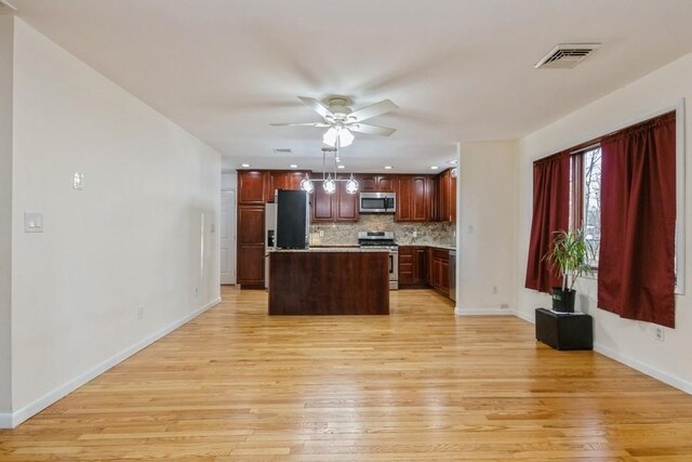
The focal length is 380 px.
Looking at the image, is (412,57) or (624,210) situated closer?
(412,57)

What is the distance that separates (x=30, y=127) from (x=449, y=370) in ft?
11.2

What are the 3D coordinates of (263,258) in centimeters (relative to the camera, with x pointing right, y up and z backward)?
(-161, -53, -735)

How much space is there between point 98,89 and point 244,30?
148 centimetres

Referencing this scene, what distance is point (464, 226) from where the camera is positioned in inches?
209

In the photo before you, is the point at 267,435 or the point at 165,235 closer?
the point at 267,435

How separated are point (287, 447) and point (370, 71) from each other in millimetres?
2597

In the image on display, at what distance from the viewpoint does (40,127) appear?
2391mm

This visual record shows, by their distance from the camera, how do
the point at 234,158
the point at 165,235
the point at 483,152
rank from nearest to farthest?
the point at 165,235 < the point at 483,152 < the point at 234,158

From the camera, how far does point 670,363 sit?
2842 millimetres

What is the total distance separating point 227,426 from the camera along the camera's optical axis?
2.23 m

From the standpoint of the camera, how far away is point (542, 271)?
14.7 feet

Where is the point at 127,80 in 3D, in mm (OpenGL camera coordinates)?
(-1817, 1248, -3141)

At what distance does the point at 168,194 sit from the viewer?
4207 mm

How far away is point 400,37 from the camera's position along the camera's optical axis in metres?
2.42

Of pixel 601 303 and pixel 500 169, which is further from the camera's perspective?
pixel 500 169

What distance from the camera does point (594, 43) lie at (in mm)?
2490

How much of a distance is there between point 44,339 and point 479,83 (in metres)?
3.69

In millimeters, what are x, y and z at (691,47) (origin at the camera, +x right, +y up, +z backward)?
(2350, 1251, -2574)

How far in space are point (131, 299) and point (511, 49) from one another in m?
3.72

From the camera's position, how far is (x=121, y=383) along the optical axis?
285 cm

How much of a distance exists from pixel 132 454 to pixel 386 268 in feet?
12.6

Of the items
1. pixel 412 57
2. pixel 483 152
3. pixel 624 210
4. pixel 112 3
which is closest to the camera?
pixel 112 3
